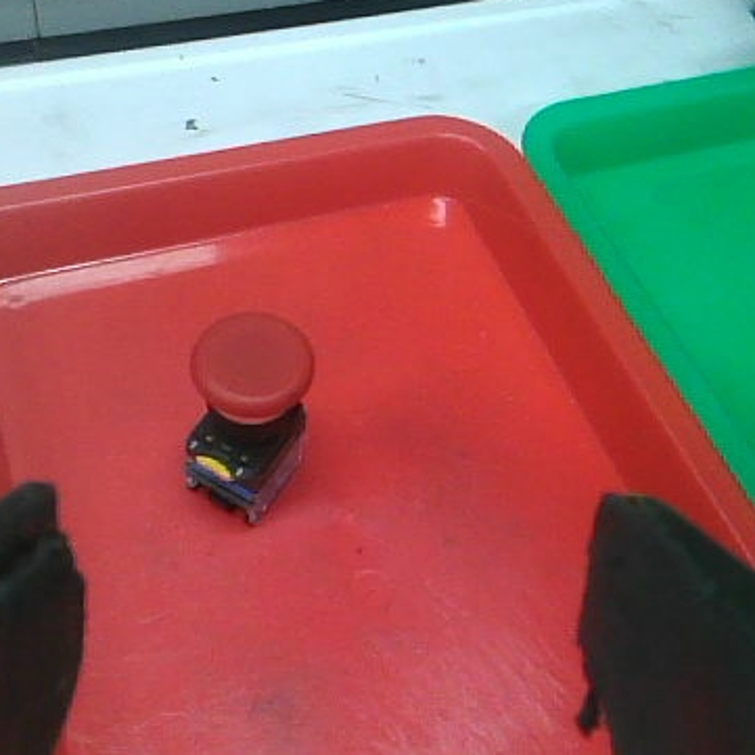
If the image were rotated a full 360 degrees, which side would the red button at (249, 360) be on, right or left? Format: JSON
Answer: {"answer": "left"}
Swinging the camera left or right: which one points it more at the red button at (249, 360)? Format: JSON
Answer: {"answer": "left"}
